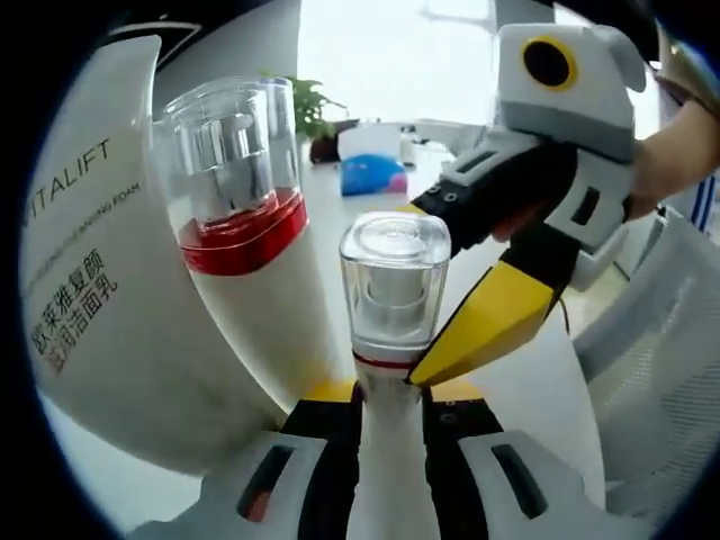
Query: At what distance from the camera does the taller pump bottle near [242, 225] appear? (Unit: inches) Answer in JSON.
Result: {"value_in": 2.0}
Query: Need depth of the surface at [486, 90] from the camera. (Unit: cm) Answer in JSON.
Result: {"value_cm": 143.9}
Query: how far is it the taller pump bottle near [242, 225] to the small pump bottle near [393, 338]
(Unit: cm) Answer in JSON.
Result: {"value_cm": 5.2}
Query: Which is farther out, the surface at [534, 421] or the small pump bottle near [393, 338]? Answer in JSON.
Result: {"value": "surface at [534, 421]"}
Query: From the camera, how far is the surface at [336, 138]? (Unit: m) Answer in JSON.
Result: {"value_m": 0.729}
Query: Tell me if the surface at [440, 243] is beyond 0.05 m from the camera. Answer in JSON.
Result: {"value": true}
